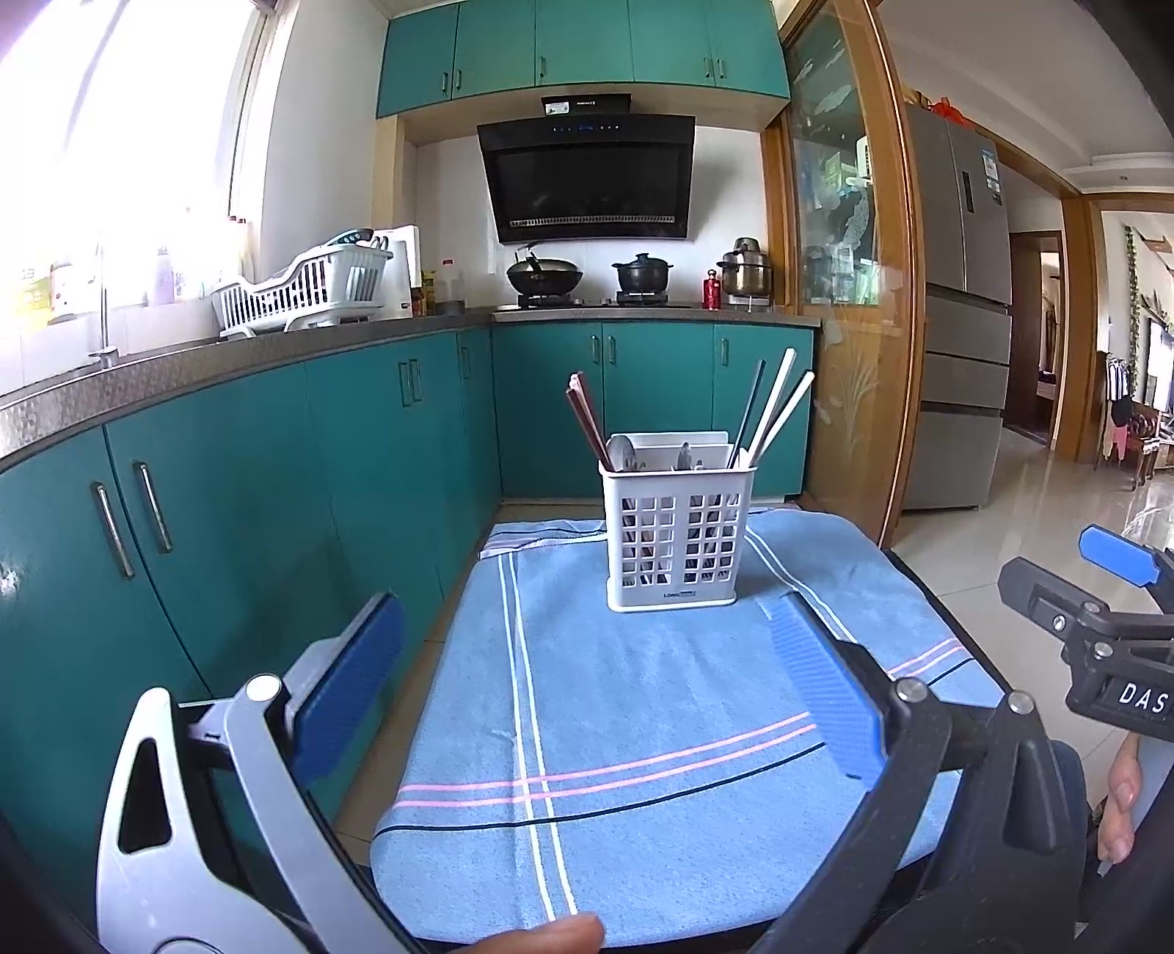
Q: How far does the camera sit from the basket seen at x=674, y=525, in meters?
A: about 0.411 meters
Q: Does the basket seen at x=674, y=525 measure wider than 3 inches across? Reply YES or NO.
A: YES
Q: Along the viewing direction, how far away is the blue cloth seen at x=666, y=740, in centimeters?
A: about 29.2 centimeters
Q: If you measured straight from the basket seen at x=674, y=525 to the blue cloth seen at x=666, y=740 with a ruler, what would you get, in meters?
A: about 0.194 meters
